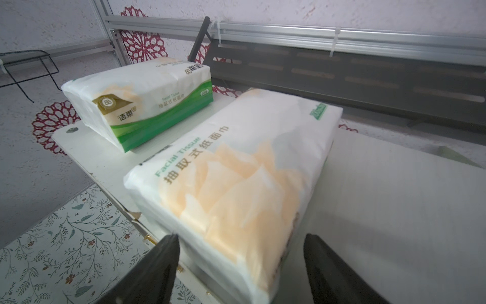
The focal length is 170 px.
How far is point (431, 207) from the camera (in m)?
0.128
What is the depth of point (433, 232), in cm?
11.5
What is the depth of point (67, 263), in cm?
42.7
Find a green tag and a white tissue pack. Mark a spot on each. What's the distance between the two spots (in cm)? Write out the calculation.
Green tag: pixel (318, 111), depth ≈ 13.9 cm
White tissue pack: pixel (130, 100), depth ≈ 16.1 cm
Gap in the image plane ≈ 16.8 cm
Depth gap = 16.1 − 13.9 = 2.2 cm
Straight-line distance = √(gap in the image plane² + depth gap²) = √(16.8² + 2.2²) = 16.9 cm
